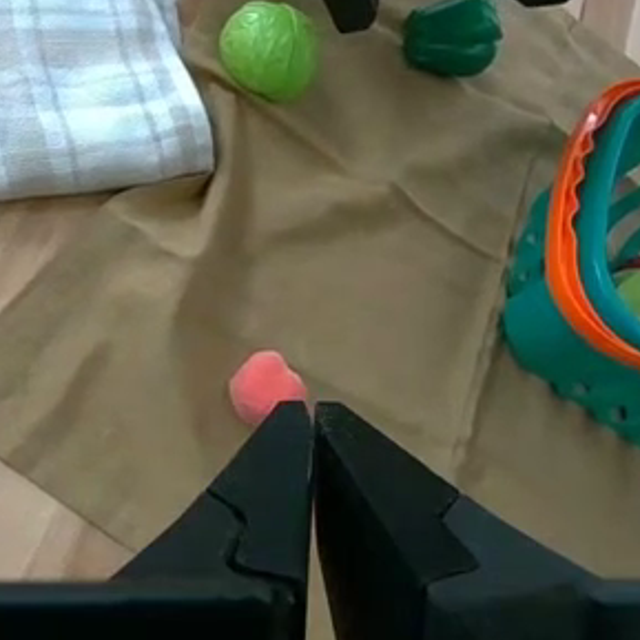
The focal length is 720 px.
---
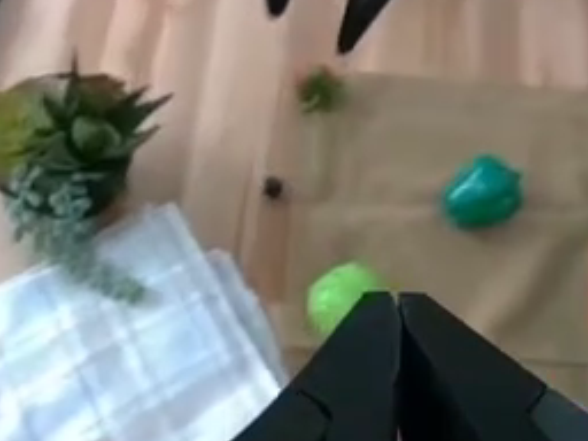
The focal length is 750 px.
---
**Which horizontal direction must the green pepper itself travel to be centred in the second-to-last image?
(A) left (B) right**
A

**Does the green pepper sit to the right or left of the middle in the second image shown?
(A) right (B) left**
A

